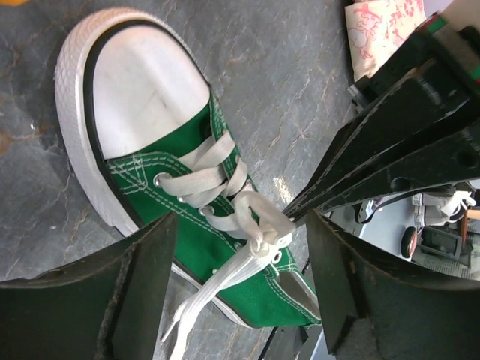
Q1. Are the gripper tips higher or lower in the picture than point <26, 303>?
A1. higher

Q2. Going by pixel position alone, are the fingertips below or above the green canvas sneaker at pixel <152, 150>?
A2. below

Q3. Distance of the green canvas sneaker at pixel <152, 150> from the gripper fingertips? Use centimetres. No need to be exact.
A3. 5 cm

